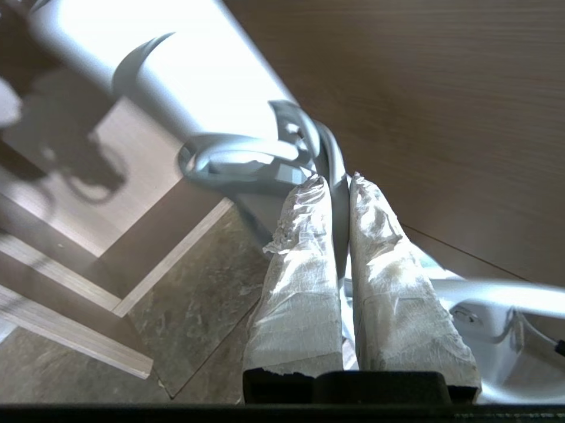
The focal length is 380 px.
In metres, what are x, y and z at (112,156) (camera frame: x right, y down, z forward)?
(-0.219, -0.071, 0.502)

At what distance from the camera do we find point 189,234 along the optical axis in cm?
49.4

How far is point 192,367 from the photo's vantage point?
51.5cm

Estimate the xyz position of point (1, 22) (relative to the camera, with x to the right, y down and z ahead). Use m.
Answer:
(-0.277, -0.187, 0.389)

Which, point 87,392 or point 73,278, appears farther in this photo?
point 87,392

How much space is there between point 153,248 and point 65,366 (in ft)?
0.987

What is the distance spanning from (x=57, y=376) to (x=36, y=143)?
0.394 metres

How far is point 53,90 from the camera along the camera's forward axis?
43.6cm

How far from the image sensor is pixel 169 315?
0.586 meters

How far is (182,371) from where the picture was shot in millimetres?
518

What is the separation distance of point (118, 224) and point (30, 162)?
0.131 m

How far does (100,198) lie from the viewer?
20.38 inches

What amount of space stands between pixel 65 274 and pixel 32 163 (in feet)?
0.444

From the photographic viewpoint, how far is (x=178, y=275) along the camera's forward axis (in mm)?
628

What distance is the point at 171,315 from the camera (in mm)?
585

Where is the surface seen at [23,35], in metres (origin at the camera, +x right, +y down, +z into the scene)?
(-0.268, -0.182, 0.405)

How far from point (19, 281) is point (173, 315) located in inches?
9.51

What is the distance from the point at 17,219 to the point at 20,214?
1.6cm

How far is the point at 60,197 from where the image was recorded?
0.492 meters
